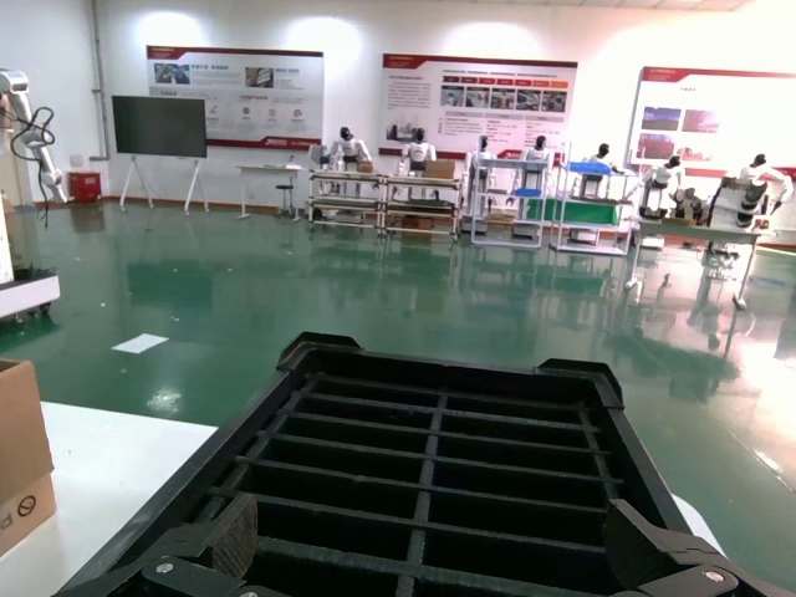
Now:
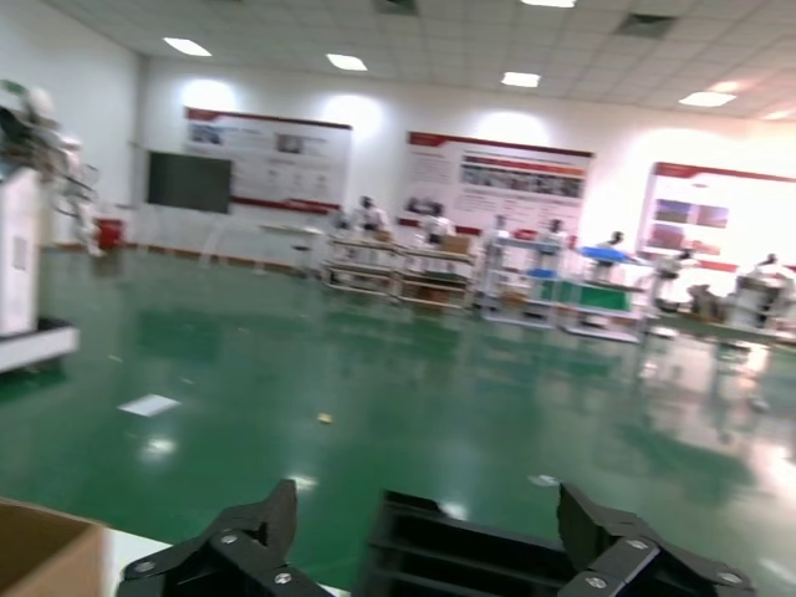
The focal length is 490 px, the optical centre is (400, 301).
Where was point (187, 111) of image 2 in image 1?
[148, 50]
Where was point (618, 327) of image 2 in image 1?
[608, 242]
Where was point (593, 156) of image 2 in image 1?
[577, 65]
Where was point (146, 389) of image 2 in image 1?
[138, 331]
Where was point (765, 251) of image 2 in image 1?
[754, 153]
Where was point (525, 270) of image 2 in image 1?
[511, 191]
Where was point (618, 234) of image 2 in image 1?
[604, 146]
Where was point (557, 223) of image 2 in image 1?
[542, 140]
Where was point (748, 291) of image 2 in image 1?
[728, 190]
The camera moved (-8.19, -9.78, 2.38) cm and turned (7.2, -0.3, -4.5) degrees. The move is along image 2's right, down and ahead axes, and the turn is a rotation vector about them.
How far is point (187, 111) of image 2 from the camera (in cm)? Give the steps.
In image 1: (148, 50)
Lens distortion: small
Without the rotation = (148, 50) rotated by (-7.2, 0.3, 4.5) degrees = (182, 106)
Parallax in x = 182 - 187 = -5 px, too small to triangulate
Depth by eye ≈ 750.3 cm
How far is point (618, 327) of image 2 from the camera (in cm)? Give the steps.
In image 1: (608, 242)
Lens distortion: small
Without the rotation = (608, 242) rotated by (-7.2, 0.3, 4.5) degrees = (612, 320)
Parallax in y = 320 - 327 = -7 px, too small to triangulate
Depth by eye ≈ 647.0 cm
